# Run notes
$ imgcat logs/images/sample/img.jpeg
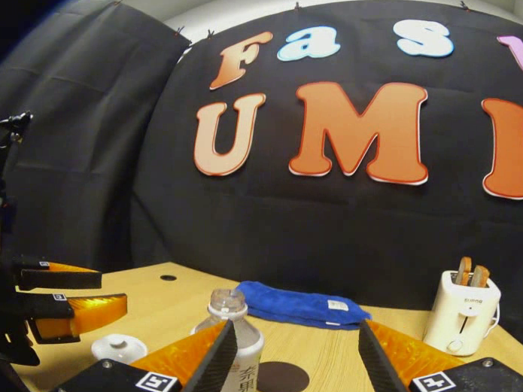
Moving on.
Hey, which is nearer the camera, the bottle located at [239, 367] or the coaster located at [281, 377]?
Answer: The bottle
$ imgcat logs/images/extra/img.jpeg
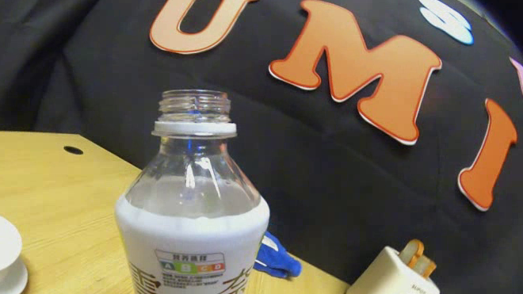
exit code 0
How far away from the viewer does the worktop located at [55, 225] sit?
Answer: 22.7 cm
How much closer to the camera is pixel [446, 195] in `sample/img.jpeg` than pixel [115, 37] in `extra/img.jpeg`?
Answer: 20.5 cm
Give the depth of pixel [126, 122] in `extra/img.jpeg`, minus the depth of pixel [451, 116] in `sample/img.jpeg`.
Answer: 19.8 cm
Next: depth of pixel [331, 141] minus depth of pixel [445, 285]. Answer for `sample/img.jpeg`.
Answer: 27.0 cm
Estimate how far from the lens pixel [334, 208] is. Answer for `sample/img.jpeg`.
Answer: 54.6 cm
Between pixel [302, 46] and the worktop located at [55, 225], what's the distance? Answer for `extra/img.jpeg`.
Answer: 59.1 cm
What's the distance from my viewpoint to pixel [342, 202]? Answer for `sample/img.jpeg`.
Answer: 53.6 cm
